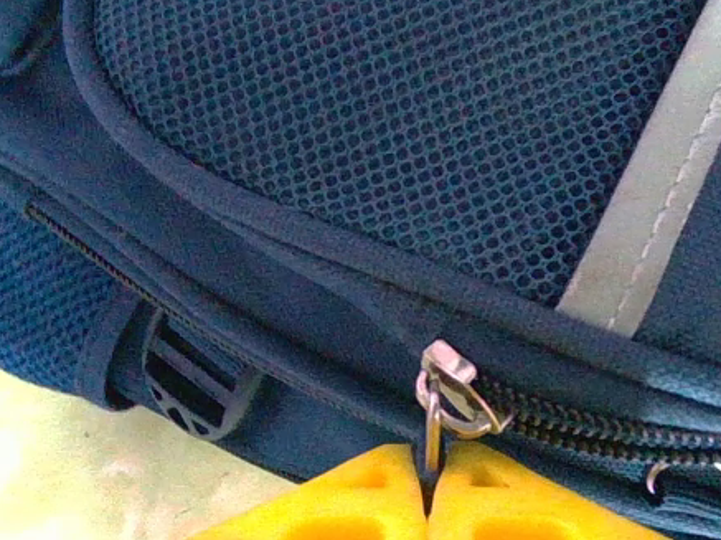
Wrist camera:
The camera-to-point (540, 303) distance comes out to 91 millimetres.
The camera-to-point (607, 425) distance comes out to 88 millimetres.
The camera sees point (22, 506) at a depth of 218 millimetres.
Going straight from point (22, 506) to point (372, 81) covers 190 millimetres.
